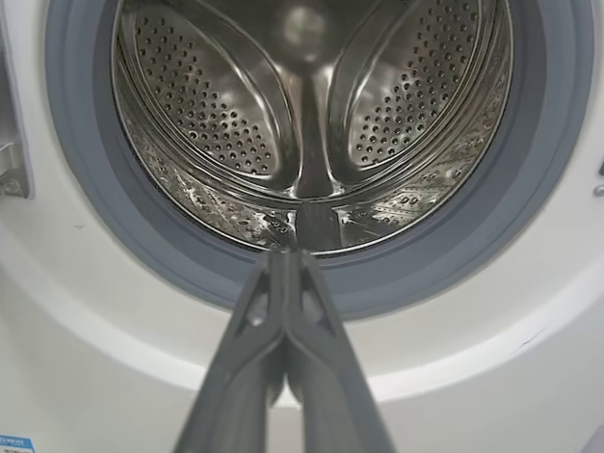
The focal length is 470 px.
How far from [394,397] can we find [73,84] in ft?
1.147

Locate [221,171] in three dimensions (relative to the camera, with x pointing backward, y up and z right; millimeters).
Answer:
(-747, 87, -130)

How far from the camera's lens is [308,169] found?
0.753 metres

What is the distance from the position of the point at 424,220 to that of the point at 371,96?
1.094 ft

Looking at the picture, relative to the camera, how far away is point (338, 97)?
2.285 feet

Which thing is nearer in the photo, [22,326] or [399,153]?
[22,326]

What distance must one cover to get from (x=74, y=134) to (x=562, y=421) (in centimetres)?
47.5

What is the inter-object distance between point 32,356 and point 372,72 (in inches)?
21.54

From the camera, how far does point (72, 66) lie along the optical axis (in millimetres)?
289

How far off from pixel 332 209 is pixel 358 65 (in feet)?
0.706

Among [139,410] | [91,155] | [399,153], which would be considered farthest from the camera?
[399,153]

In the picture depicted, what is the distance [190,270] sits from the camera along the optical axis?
0.367m

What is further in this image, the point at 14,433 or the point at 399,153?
the point at 399,153

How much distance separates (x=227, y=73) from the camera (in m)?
0.677

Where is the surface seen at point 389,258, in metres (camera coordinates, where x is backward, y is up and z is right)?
(-0.410, -0.028, 0.075)

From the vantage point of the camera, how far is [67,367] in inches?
15.52

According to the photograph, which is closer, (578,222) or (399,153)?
(578,222)

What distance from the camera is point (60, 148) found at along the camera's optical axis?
0.319 metres

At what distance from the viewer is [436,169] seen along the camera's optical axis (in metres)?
0.701

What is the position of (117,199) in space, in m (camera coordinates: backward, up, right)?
(-0.336, 0.020, -0.133)

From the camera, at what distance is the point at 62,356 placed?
1.270 feet

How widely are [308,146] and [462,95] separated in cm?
23.9

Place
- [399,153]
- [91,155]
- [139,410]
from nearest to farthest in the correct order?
[91,155], [139,410], [399,153]
